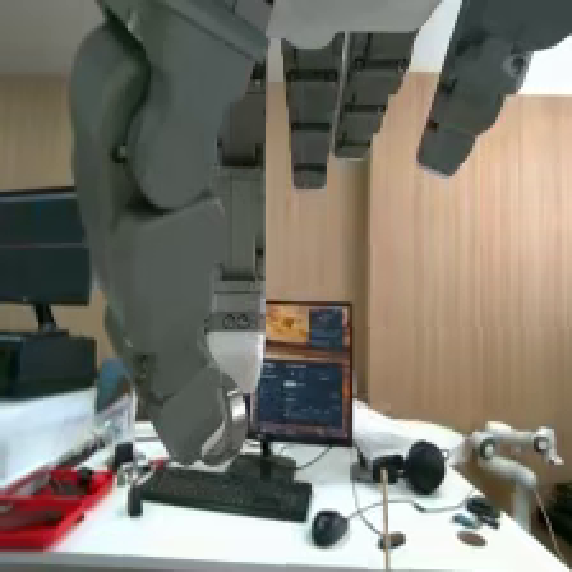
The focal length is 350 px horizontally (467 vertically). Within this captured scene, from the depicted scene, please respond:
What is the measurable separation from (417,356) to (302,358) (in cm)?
164.2

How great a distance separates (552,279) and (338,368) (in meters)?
2.356

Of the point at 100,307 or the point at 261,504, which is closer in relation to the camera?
the point at 261,504

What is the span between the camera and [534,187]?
8.527ft

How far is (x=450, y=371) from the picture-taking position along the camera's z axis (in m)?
2.430

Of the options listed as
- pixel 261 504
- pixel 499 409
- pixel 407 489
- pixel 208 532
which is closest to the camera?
pixel 208 532

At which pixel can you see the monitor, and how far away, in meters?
(305, 407), 1.014 meters

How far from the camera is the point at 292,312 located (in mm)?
1074

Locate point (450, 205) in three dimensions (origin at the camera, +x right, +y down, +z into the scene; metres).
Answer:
(1.177, -0.436, 2.547)

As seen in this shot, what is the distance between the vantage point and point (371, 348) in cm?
243.0

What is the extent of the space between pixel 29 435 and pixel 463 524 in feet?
3.785

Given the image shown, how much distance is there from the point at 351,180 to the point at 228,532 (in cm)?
227.3

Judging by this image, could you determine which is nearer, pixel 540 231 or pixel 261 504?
pixel 261 504

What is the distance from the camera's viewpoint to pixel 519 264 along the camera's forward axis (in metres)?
2.542

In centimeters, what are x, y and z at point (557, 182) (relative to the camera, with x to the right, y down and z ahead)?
(201.6, -57.9, 260.6)

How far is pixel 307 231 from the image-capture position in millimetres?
2662

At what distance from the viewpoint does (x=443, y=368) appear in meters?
2.429

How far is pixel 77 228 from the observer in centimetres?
117.1
